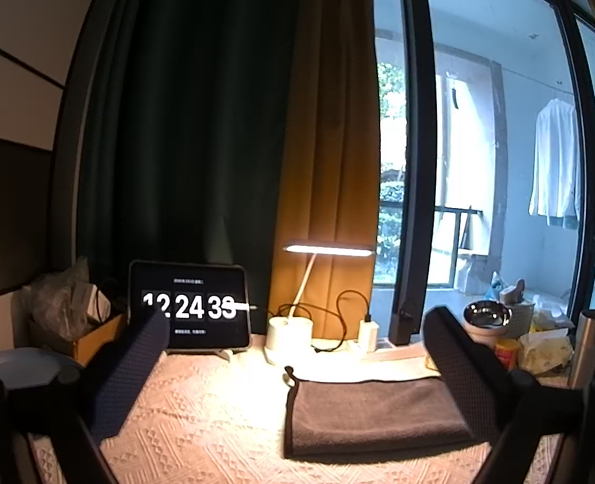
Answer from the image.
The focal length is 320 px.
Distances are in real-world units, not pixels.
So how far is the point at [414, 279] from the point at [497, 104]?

2149mm.

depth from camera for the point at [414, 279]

828mm.

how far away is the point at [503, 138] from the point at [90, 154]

2665mm.

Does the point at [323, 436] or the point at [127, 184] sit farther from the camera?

The point at [127, 184].

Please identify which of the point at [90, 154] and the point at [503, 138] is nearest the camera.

The point at [90, 154].

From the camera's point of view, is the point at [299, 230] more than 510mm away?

Yes.

